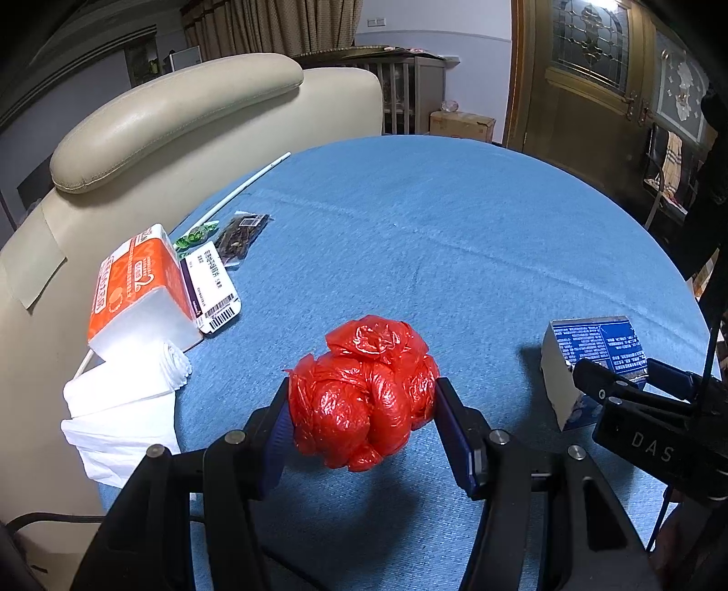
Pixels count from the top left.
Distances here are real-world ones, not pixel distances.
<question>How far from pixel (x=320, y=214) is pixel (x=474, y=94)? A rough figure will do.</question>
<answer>Looks like 231 centimetres.</answer>
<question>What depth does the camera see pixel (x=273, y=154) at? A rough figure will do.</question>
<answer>Around 48 centimetres.</answer>
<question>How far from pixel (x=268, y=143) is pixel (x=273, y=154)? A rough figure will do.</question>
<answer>3 centimetres</answer>
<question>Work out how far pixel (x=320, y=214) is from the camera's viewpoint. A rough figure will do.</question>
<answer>Somewhere near 32 centimetres.</answer>
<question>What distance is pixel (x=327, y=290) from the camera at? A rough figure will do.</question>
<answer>The camera is 24 centimetres from pixel (x=327, y=290).</answer>
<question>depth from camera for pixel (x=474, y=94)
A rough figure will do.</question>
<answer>162 centimetres or so.</answer>
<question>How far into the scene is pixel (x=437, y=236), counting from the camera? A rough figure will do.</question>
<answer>28 centimetres or so.</answer>
